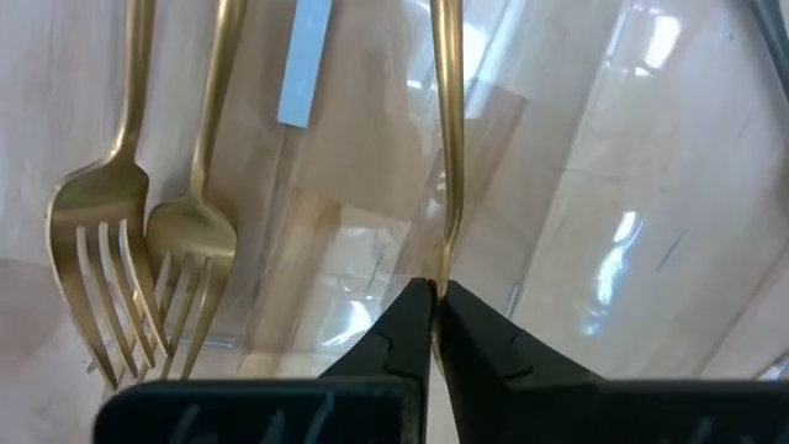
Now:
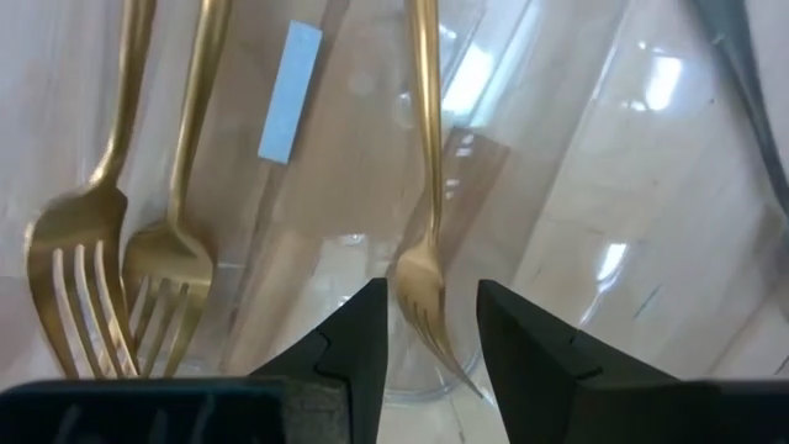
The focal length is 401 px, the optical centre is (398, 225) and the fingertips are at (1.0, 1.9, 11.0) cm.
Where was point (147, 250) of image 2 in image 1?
[169, 223]
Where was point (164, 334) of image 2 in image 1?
[188, 310]
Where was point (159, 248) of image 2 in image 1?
[181, 220]
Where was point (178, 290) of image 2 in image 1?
[201, 264]
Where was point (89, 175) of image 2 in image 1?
[106, 148]
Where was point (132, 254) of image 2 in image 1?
[154, 226]
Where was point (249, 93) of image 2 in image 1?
[263, 55]
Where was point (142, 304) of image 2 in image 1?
[165, 278]
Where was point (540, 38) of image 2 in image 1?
out of view
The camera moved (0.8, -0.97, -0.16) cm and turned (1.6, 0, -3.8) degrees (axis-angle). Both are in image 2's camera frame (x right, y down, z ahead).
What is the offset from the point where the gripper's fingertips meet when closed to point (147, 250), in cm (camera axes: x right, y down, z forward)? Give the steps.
Same point in image 1: (169, 223)
Lens distortion: small
With the camera's turn undone = (169, 223) rotated by (-1.6, 0, 3.8) degrees = (169, 219)
Parallax in y = 219 - 250 = -31 px
Pixels from centre = 219 - 225 = -6 px
Depth = (focal length * move down - pixels from centre * move ahead) / parallax = (401 * (-0.97) - (-6) * (-0.16)) / (-31) = (-388.97 - 0.96) / (-31) = -389.93 / (-31) = 12.6 cm
Right of the camera = (x - centre x) * depth / focal length = (147 - 398) * 12.6 / 401 = -7.9 cm
Down from the camera = (y - centre y) * depth / focal length = (250 - 225) * 12.6 / 401 = 0.8 cm
From the fingertips = (right, down, depth) - fingertips = (-7.9, 0.8, 12.6) - (1.0, 1.9, 11.0) = (-8.9, -1.1, 1.6) cm
Would closing now pinch that exact spot? no
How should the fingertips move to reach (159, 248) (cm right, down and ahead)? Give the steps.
Same point in image 1: (181, 220)
Lens distortion: small
With the camera's turn undone = (181, 220) rotated by (-1.6, 0, 3.8) degrees = (182, 217)
Parallax in y = 217 - 248 = -31 px
Pixels from centre = 217 - 225 = -8 px
Depth = (focal length * move down - pixels from centre * move ahead) / parallax = (401 * (-0.97) - (-8) * (-0.16)) / (-31) = (-388.97 - 1.28) / (-31) = -390.25 / (-31) = 12.6 cm
Right of the camera = (x - centre x) * depth / focal length = (159 - 398) * 12.6 / 401 = -7.5 cm
Down from the camera = (y - centre y) * depth / focal length = (248 - 225) * 12.6 / 401 = 0.7 cm
From the fingertips = (right, down, depth) - fingertips = (-7.5, 0.7, 12.6) - (1.0, 1.9, 11.0) = (-8.5, -1.2, 1.6) cm
Would closing now pinch that exact spot? no
